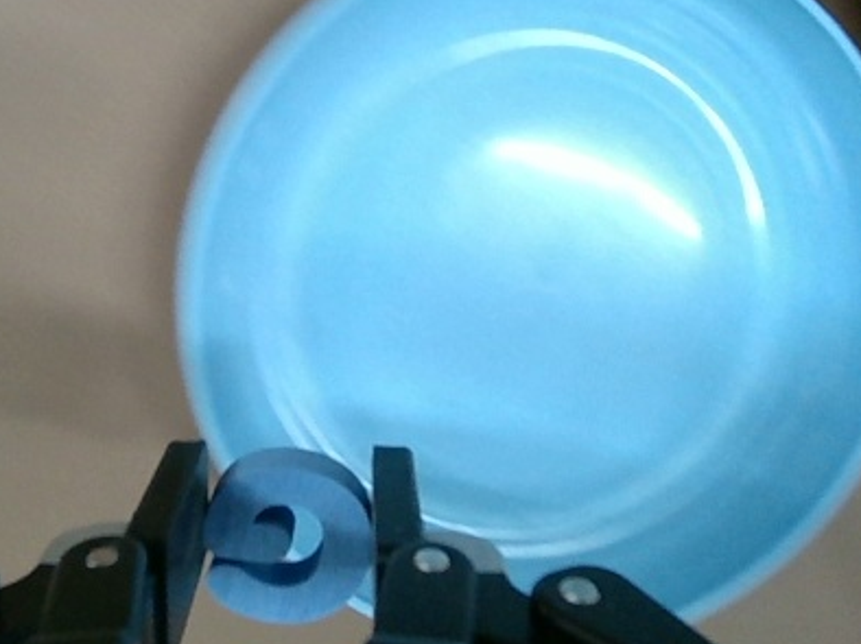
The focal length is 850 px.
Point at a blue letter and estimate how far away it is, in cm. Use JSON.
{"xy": [285, 544], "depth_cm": 14.2}
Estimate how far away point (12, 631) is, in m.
0.108
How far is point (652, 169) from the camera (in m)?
0.239
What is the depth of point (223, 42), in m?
0.226
